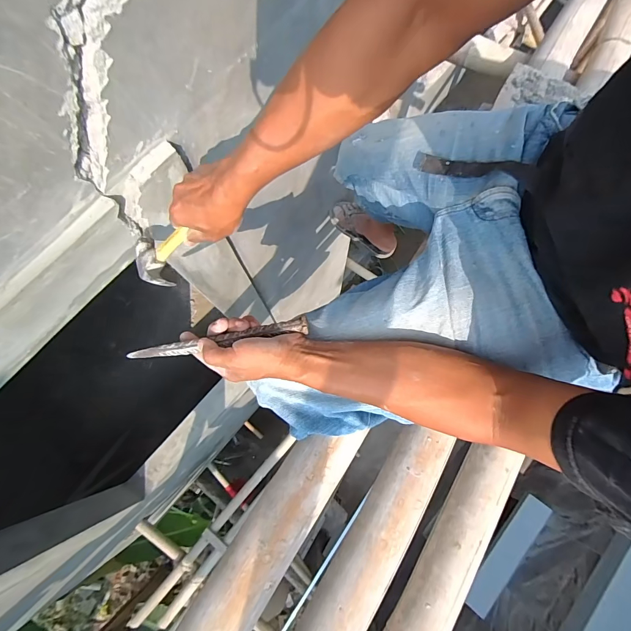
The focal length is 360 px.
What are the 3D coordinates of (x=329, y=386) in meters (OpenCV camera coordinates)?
(0.015, 0.077, 0.393)

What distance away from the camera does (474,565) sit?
1.444 feet

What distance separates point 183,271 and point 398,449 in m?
0.51

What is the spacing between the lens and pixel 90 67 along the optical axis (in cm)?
36.0

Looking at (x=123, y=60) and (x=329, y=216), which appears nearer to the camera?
(x=123, y=60)

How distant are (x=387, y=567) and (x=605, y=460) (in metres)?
0.29

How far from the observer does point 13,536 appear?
3.660ft

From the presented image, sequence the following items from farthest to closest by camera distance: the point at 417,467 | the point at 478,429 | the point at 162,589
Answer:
the point at 162,589 > the point at 417,467 > the point at 478,429

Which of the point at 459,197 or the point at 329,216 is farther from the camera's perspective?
the point at 329,216

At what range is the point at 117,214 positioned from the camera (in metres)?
0.48

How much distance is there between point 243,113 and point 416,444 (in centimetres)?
55.0

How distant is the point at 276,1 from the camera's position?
46.7 cm

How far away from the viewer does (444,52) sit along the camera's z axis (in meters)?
0.27

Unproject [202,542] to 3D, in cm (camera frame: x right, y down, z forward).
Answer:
(-65.5, 131.8, 209.3)

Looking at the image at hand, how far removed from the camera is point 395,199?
1.931ft

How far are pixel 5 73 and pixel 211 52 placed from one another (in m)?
0.23

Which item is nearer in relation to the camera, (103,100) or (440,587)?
(103,100)

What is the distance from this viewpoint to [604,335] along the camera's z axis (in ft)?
0.97

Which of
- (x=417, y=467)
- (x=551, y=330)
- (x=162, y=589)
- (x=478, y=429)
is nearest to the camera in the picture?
(x=478, y=429)

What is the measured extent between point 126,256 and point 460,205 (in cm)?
49.0

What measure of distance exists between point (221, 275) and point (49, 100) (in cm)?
51.2

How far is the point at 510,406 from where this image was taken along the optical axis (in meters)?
0.34

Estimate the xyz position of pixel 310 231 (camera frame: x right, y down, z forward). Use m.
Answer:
(-0.015, -0.274, 1.174)
